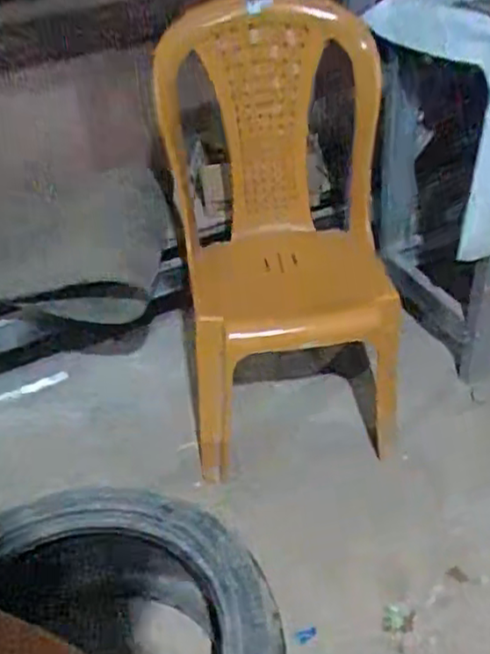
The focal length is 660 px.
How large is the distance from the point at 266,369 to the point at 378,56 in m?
0.768

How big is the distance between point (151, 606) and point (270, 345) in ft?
1.775

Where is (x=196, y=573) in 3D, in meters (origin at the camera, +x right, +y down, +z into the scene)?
(-0.080, 0.401, 1.048)

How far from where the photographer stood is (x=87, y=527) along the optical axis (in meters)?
1.125

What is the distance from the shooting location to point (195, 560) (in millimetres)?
1056

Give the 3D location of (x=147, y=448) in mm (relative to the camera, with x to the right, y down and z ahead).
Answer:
(-240, 301, 1614)

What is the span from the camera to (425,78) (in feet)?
5.027

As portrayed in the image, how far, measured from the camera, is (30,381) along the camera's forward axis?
67.35 inches

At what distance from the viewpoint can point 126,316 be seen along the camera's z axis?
1.477m

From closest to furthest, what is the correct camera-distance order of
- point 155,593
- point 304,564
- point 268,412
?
point 155,593 → point 304,564 → point 268,412

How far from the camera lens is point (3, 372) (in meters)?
1.724

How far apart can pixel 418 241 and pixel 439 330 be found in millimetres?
310

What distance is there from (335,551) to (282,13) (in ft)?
3.717

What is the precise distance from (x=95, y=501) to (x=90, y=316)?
490 mm

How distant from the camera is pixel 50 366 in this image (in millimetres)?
1707

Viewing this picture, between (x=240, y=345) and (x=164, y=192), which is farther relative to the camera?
(x=164, y=192)

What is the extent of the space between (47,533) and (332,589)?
1.926 feet

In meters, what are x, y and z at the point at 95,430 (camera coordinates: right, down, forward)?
(-0.377, 0.260, 1.649)

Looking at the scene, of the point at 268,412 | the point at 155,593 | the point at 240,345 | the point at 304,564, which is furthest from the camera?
the point at 268,412

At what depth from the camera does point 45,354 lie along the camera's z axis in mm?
1756

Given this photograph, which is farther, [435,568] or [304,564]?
[304,564]

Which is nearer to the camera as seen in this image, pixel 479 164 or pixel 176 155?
pixel 479 164

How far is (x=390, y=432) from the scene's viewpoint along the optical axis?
1670 mm
